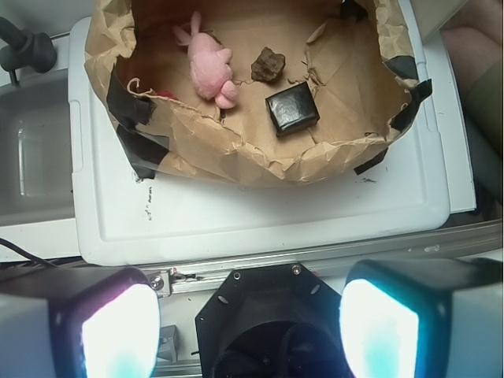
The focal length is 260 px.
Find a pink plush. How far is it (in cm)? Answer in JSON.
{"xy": [210, 70], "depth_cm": 25.2}
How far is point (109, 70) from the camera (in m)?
0.163
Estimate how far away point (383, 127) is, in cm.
25.4
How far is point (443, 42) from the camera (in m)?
0.290
